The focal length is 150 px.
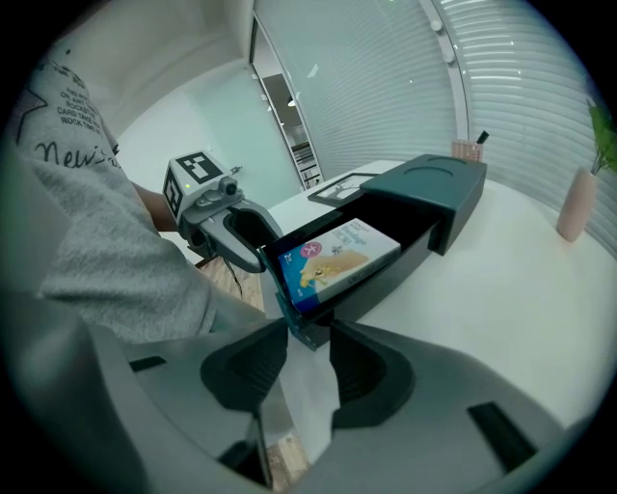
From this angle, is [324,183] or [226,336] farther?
[324,183]

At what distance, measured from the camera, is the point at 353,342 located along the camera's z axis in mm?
70

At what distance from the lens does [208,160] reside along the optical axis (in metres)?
0.169

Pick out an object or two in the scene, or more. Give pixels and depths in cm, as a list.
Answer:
- printed bandage packet (337,256): 14.9 cm

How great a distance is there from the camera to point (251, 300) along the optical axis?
122.2 cm

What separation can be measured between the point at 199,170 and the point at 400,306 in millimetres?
299

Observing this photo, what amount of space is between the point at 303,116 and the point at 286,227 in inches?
45.43

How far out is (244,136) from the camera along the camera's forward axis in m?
1.488

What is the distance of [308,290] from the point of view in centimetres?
13.5

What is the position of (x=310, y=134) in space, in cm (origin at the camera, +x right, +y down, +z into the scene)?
(0.4, -90.2, 100.3)

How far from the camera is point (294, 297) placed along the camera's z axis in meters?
0.133

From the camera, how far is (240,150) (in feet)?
5.082

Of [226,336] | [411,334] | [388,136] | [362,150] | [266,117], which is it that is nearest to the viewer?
[226,336]

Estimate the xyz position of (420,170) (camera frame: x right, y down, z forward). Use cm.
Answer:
(19.3, -13.3, 20.1)

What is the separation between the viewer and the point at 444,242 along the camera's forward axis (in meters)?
0.144

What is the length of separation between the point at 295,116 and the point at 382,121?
218.6cm

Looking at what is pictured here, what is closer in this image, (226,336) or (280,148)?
(226,336)

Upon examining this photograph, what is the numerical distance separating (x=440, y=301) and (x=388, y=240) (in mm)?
90
